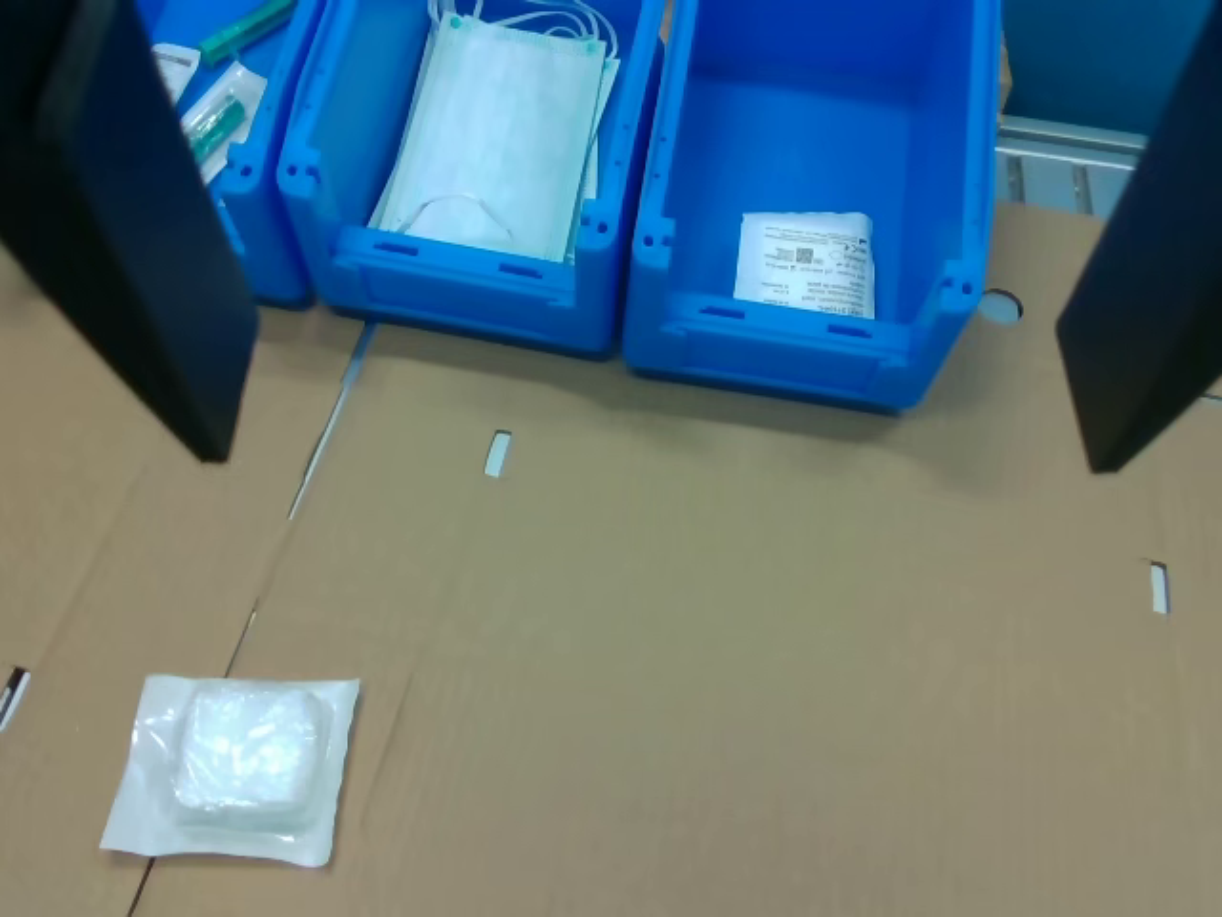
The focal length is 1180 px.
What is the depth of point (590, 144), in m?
0.650
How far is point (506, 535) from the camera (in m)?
0.542
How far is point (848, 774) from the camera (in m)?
0.487
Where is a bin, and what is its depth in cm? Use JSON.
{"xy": [764, 352], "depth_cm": 55.8}
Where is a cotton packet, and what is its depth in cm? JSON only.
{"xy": [233, 763], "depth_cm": 44.5}
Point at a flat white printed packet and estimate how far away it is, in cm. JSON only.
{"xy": [808, 262], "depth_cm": 60.2}
